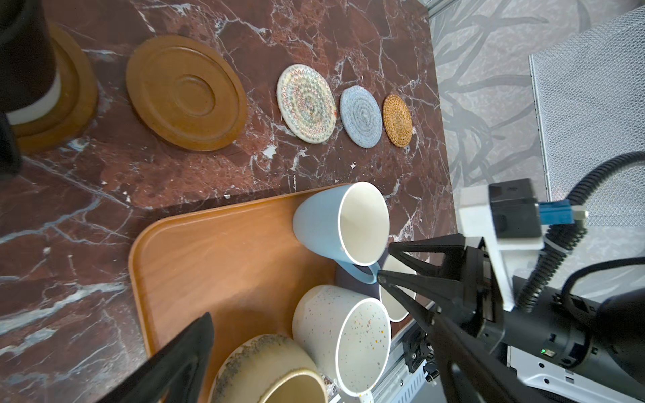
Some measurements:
Prompt: What distance lies between the brown wooden coaster at 186,93 and the tips of the gripper? Tell me briefly.
Response: Looks like 25 cm.

Prompt: What distance lies between the light blue cup at 326,217 and the tips of the gripper? Tell me briefly.
Response: Looks like 14 cm.

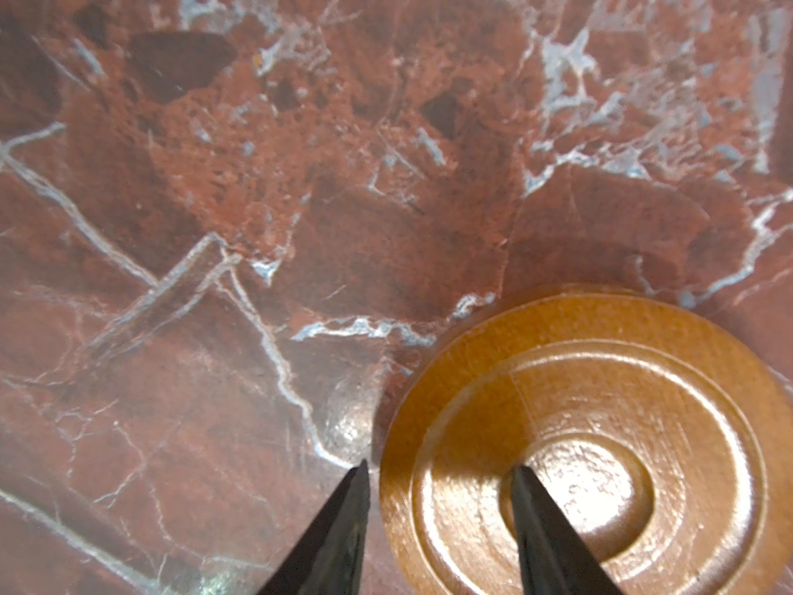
Prompt: What distance lies between the brown wooden coaster at 604,389 and the tips of the gripper? Tell me briefly.
Response: Looks like 5 cm.

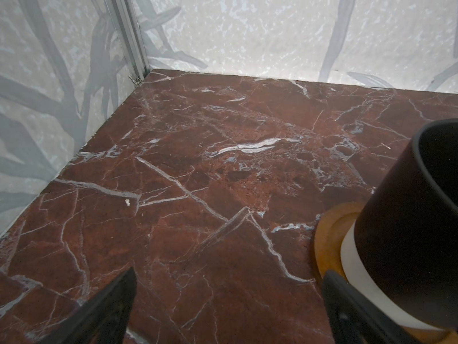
Prompt: What distance lies between the wooden coaster at 337,220 and the tips of the gripper? Tell me briefly.
Response: Looks like 13 cm.

